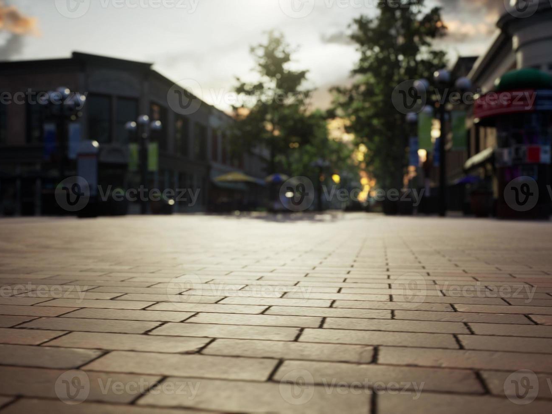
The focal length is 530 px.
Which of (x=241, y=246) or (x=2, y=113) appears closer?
(x=241, y=246)

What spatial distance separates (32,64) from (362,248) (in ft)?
106

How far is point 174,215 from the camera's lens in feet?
96.7

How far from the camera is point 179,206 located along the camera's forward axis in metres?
40.0

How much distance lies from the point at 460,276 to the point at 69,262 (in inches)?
161

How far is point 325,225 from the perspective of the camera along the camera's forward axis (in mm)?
15671

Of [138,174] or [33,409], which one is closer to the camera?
[33,409]

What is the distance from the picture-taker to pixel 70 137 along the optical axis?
31.5 m

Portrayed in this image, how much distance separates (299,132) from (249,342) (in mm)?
33322

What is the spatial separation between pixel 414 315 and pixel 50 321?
2019 millimetres

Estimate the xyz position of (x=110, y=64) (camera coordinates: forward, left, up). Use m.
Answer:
(34.12, 10.70, 9.26)

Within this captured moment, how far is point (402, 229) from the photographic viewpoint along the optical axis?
12.7 m

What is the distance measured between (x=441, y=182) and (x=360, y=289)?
60.8 ft

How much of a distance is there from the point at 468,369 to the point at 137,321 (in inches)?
66.6

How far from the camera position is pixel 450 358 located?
216 cm

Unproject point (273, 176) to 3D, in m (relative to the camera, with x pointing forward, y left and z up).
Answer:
(34.19, 0.14, 1.96)

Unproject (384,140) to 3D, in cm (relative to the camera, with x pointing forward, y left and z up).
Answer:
(3582, -737, 450)

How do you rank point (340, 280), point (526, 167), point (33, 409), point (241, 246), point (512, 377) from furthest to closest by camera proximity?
point (526, 167)
point (241, 246)
point (340, 280)
point (512, 377)
point (33, 409)

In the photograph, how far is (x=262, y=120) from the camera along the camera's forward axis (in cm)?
3481

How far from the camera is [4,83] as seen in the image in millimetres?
33995

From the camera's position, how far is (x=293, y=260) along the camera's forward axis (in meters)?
6.13

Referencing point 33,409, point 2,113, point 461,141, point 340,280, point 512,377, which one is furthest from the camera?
point 2,113

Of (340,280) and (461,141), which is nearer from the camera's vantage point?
(340,280)
